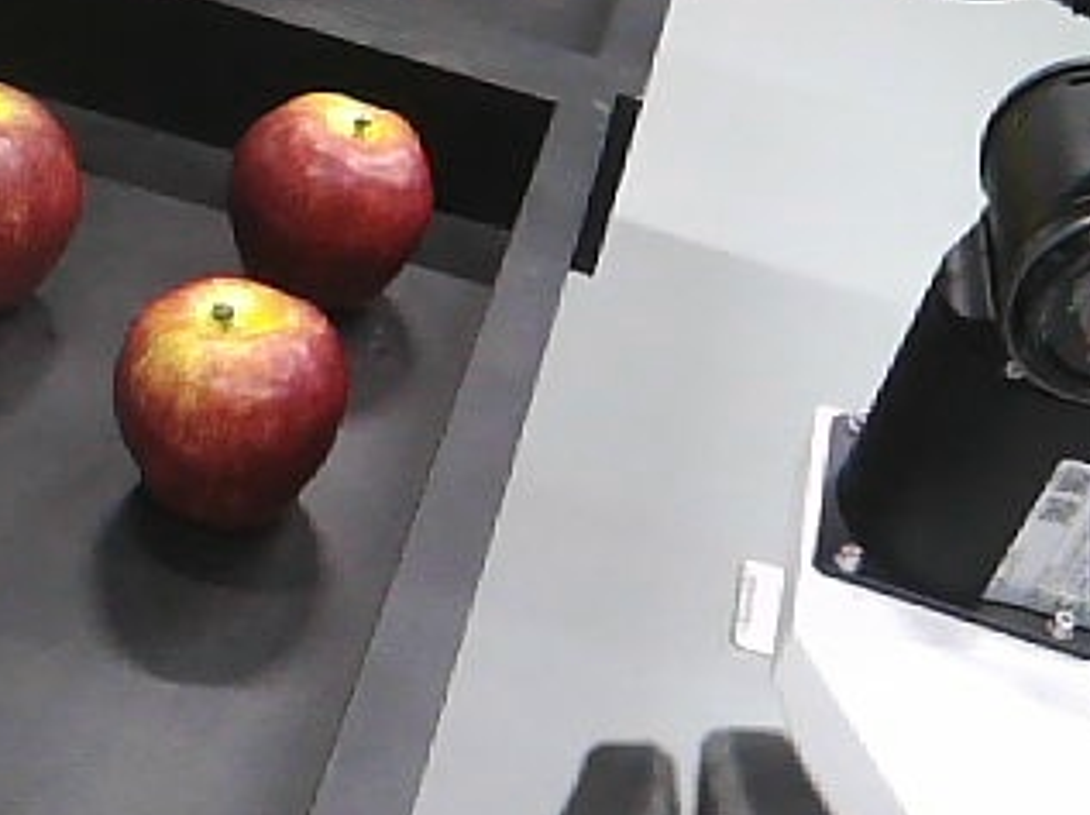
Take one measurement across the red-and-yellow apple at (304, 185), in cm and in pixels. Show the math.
Physical span ≈ 7.5 cm
Endpoints: (236, 154), (421, 238)
Span in the image = √((421 - 236)² + (238 - 154)²) = 203 px
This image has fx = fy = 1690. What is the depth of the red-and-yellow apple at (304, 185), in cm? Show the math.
Distance = focal length · physical span / span in the image = 1690 · 7.5 / 203 = 62.4 cm
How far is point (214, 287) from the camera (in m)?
0.559
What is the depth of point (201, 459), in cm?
54.3
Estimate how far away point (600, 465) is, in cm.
177.3
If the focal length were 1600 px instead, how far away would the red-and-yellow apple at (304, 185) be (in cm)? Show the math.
Distance = focal length · physical span / span in the image = 1600 · 7.5 / 203 = 59.1 cm
